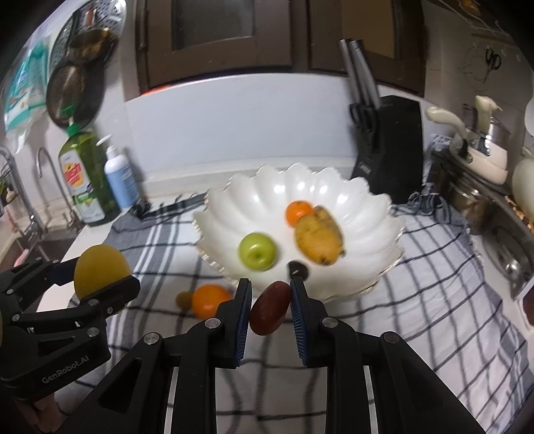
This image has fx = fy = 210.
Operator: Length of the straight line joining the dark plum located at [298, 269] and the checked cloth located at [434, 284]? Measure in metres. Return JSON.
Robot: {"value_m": 0.220}
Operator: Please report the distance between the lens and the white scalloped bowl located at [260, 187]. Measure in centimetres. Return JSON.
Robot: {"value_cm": 36.8}
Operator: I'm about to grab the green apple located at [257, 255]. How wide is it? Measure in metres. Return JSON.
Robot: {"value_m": 0.049}
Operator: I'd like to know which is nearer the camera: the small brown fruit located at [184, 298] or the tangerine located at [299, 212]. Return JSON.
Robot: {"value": "small brown fruit"}
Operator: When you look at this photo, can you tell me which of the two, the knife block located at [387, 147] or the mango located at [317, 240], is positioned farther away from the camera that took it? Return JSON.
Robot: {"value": "knife block"}
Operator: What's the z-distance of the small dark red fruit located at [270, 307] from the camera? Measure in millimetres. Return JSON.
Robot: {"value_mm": 103}
